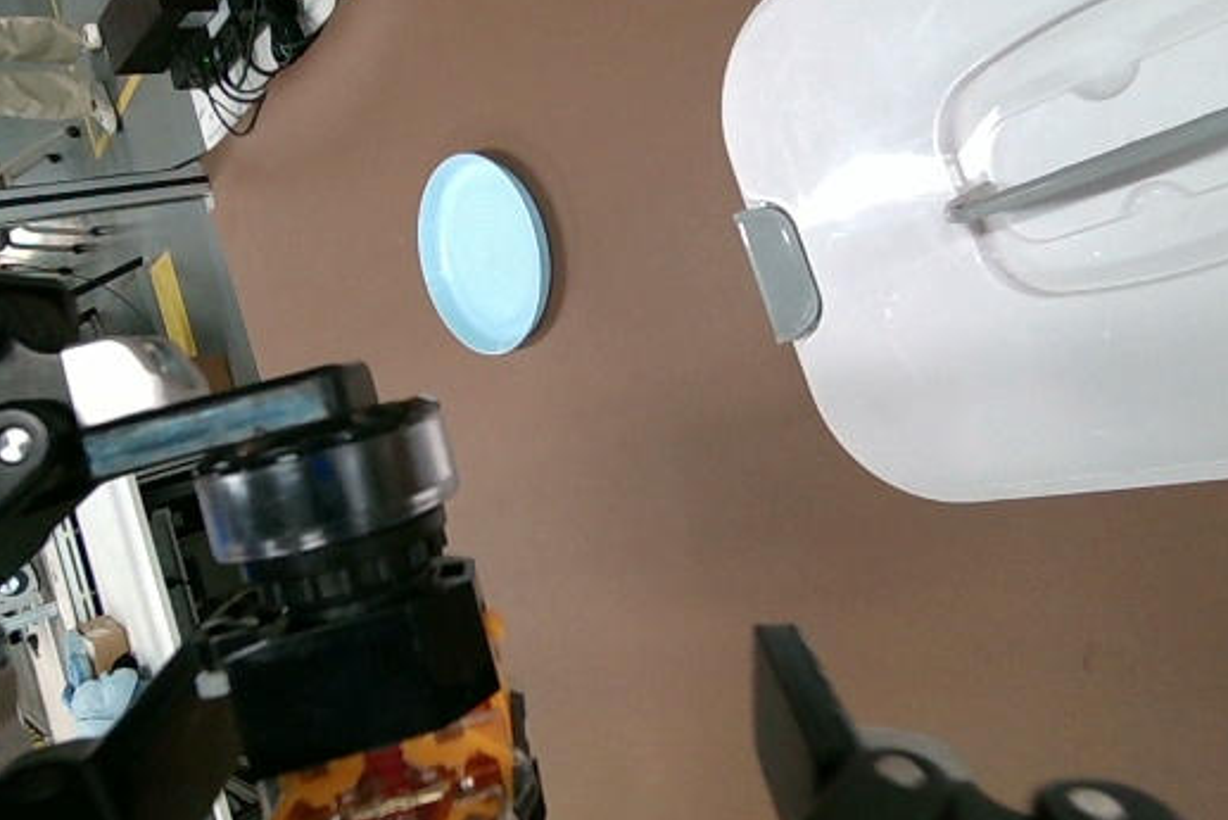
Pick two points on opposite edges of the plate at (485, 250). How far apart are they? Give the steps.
True span ≈ 18.4 cm
Opposite edges: (484, 158), (484, 352)
Span in the image = 352 − 158 = 194 px
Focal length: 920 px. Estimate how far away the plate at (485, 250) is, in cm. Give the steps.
Distance = focal length × true span ÷ span in the image = 920 × 18.4 ÷ 194 = 87.3 cm
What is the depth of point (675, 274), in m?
0.692
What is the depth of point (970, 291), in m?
0.364
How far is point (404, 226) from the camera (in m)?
0.963
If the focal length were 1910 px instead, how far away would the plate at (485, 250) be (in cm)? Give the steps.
Distance = focal length × true span ÷ span in the image = 1910 × 18.4 ÷ 194 = 181.2 cm
